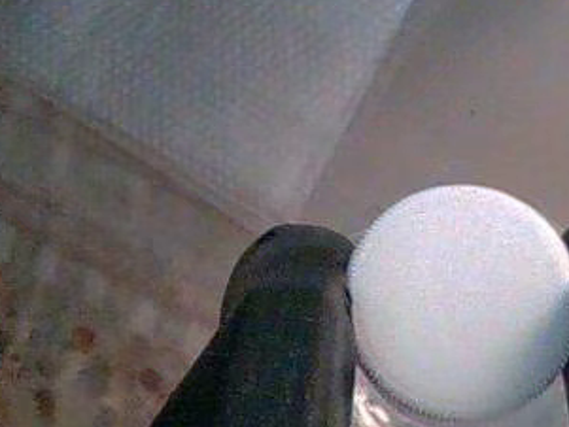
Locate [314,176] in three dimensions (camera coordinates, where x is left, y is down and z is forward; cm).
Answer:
(-2.8, -3.2, 67.3)

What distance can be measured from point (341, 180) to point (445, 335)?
0.583m

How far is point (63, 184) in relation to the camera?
761 mm

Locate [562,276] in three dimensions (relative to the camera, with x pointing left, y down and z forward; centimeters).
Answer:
(-3.1, 0.7, 8.4)

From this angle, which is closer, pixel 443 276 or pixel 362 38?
pixel 443 276

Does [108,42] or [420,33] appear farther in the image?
[108,42]

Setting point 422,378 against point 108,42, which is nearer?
point 422,378

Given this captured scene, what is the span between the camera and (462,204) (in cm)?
8.9

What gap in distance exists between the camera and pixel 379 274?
0.089 meters

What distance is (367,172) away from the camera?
2.155ft

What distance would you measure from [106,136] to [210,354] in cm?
68.5

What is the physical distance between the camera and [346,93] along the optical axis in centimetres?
64.8

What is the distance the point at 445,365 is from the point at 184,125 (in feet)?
2.086

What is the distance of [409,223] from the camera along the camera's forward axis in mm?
89

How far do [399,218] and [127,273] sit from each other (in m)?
0.686

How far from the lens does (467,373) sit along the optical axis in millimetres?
84

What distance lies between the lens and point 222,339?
0.074 metres

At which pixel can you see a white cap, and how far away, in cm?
(464, 278), 8.6 cm
